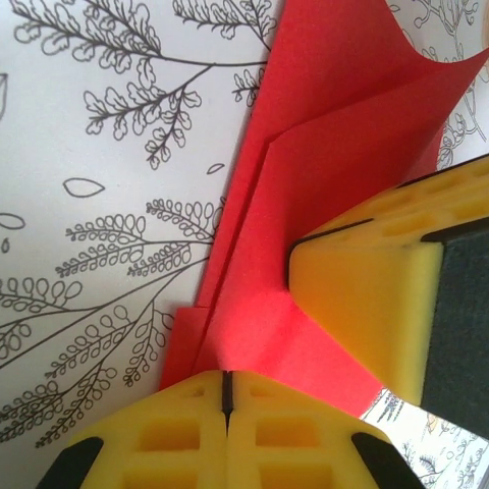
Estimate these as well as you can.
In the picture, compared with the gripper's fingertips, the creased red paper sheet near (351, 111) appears higher.
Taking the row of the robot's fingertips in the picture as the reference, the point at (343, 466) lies below it.
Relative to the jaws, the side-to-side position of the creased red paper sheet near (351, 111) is 3.5 centimeters to the right.
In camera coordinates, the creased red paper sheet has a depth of 10.9 centimeters.
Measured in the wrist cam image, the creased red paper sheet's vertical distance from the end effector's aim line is 5.7 centimeters up.
